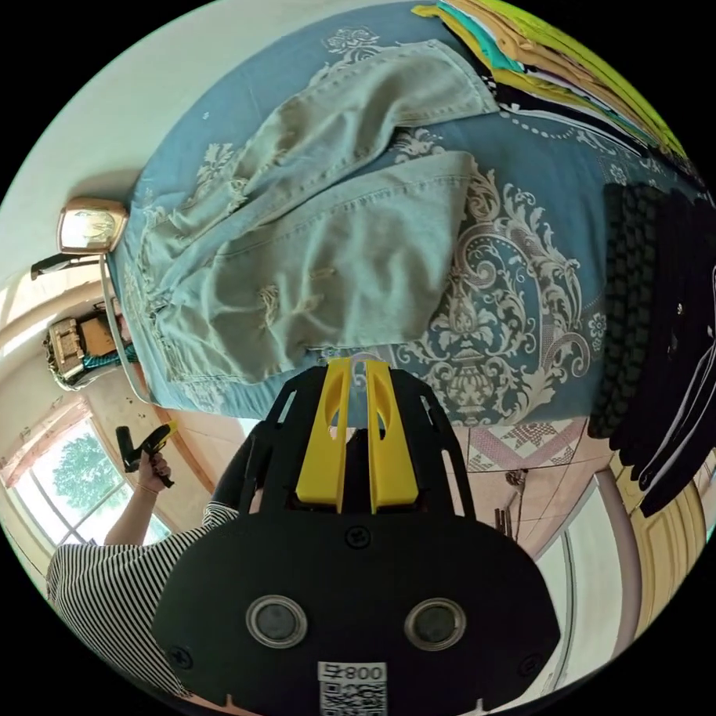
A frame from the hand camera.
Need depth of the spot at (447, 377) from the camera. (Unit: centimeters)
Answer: 32cm
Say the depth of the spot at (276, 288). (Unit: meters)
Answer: 0.38m
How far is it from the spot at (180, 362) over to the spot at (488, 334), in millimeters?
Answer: 792mm
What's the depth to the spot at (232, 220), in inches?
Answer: 14in
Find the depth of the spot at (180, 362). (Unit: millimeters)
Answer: 559mm
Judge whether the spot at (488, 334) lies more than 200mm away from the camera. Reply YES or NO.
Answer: YES
